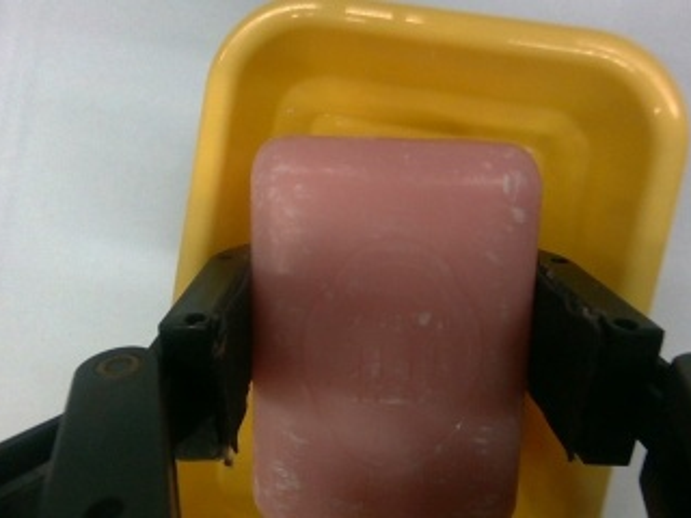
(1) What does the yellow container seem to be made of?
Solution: Shiny plastic
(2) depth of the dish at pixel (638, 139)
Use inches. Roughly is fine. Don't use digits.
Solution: Three inches
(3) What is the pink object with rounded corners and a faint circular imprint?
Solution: It looks like a bar of soap.
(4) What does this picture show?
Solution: A black gripper is holding a pink, soap-like bar over a yellow container on a white surface.
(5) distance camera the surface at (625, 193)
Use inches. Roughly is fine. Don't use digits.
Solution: Four inches
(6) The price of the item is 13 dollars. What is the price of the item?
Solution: The item's price is 13 dollars.
